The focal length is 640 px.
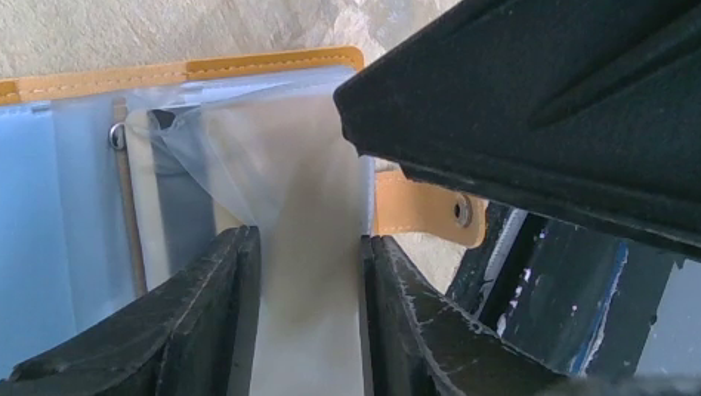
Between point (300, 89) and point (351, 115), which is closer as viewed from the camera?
point (351, 115)

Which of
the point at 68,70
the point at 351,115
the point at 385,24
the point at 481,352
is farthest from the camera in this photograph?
the point at 385,24

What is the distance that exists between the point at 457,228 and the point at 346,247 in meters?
0.036

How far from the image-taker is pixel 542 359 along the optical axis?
28.5 cm

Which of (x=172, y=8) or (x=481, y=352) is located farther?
(x=172, y=8)

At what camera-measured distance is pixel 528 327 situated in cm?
27.7

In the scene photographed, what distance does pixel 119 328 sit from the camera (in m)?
0.088

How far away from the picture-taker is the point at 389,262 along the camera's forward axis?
0.120 metres

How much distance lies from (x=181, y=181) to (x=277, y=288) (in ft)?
0.113

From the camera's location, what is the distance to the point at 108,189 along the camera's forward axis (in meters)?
0.154

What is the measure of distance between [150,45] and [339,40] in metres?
0.062

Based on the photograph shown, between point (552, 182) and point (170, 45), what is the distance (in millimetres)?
107

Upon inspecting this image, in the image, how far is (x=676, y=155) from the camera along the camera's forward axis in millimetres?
88

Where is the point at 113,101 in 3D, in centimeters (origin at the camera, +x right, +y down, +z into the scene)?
(-5.8, -2.4, 15.2)

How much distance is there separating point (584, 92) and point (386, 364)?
51 millimetres

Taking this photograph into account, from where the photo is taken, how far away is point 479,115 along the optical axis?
0.101 metres

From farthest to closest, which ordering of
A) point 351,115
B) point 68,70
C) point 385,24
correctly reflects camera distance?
point 385,24 > point 68,70 > point 351,115

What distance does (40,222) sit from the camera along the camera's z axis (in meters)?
0.145

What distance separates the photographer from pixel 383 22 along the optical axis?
0.208 m

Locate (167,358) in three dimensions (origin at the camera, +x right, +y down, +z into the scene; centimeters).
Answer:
(-2.2, 2.0, 8.0)

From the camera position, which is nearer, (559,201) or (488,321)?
(559,201)

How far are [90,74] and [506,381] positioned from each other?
0.121 metres

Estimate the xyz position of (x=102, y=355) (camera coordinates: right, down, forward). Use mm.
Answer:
(-30, 19, 78)
